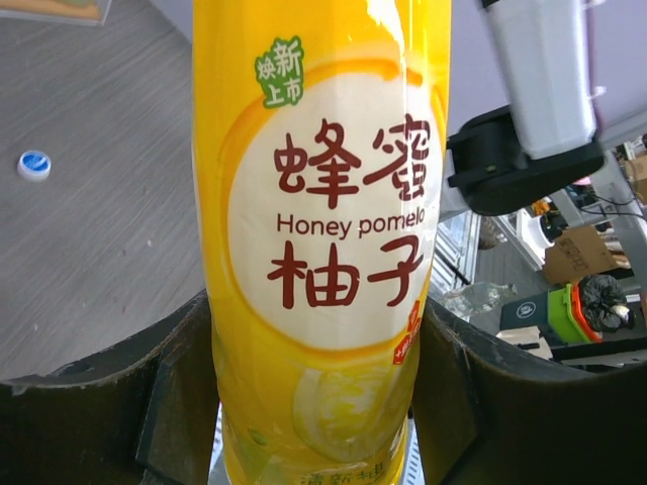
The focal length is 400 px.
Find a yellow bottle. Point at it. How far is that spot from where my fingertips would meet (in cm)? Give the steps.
Where the fingertips would meet: pixel (315, 293), depth ≈ 14.9 cm
Yellow bottle: pixel (319, 121), depth ≈ 7.5 cm
Forward = object depth - fingertip depth = 7.5 - 14.9 = -7.4 cm
Right of the fingertips ≈ 0.2 cm
Down from the fingertips ≈ -4.1 cm
Distance = √(forward² + right² + down²) = √((-7.4)² + 0.2² + (-4.1)²) = 8.5 cm
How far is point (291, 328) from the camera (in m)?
0.087
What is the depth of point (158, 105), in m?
0.604
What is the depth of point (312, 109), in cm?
7.4
